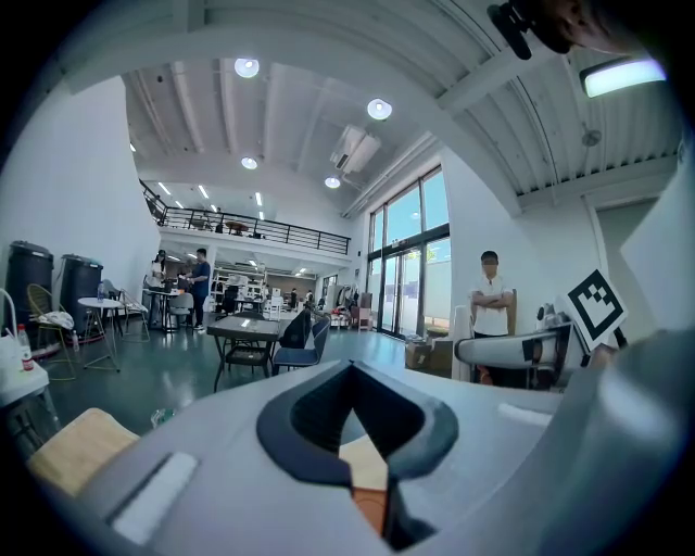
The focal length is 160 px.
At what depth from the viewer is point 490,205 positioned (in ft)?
6.854

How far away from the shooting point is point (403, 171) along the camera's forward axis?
4.168 metres

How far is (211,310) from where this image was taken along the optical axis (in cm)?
465.0

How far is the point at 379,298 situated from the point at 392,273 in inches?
35.88

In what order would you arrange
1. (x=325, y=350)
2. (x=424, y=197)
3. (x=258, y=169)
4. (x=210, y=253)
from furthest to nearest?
(x=258, y=169)
(x=210, y=253)
(x=424, y=197)
(x=325, y=350)

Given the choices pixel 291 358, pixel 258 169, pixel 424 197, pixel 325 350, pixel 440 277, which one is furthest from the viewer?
pixel 258 169

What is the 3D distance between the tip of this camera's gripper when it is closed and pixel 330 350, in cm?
316.8

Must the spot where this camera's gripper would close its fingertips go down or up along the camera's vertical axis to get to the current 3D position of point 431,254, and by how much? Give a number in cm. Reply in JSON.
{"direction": "up", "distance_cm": 68.3}

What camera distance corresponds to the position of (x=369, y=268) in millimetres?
5951

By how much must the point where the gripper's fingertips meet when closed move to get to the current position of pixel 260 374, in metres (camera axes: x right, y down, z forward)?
(-1.069, 1.043, 1.542)

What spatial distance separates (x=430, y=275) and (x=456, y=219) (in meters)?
1.376

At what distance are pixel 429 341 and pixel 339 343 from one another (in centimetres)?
190.0

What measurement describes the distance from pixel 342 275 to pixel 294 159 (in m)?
5.001

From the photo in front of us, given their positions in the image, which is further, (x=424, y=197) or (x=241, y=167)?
(x=241, y=167)

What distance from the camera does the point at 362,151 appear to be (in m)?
4.042

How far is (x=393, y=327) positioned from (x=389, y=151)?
5.388 meters

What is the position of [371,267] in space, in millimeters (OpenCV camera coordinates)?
(782, -491, 5853)

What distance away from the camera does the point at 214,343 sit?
7.276 feet

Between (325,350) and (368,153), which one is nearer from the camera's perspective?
(325,350)

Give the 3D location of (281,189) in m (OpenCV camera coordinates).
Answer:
(-2.734, -3.686, 5.820)

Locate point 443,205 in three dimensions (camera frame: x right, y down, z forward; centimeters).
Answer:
(218.6, -177.3, 335.8)

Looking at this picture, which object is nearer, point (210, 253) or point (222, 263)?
point (210, 253)

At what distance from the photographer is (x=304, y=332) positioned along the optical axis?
1905 mm

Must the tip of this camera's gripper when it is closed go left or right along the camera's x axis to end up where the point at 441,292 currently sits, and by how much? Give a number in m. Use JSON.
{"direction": "right", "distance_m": 1.954}

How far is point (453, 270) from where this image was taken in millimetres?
2710

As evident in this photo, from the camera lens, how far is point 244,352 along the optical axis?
4.778 ft

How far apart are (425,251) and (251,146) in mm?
6959
